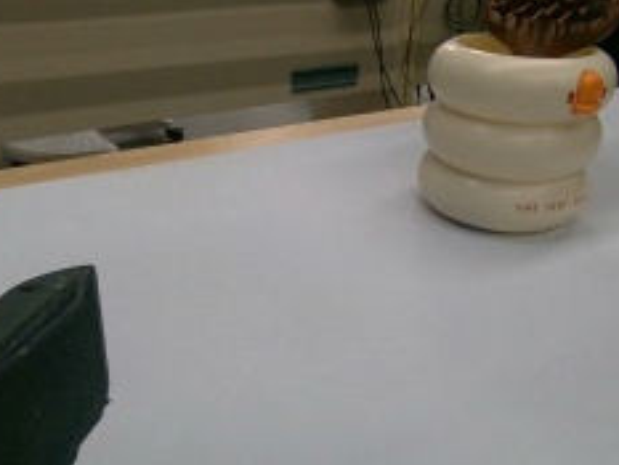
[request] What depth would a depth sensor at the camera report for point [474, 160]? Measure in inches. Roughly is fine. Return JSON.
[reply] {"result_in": 13}
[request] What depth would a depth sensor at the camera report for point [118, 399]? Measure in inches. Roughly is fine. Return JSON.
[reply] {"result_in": 9}
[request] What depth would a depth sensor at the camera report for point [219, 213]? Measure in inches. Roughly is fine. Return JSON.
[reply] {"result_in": 14}
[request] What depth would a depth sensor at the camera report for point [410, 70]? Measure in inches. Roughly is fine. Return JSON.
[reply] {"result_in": 69}
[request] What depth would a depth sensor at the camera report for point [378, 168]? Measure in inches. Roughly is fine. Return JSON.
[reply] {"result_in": 17}
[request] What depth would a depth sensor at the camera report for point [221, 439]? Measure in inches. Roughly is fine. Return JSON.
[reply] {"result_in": 8}
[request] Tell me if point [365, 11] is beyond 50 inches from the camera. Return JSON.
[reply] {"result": true}
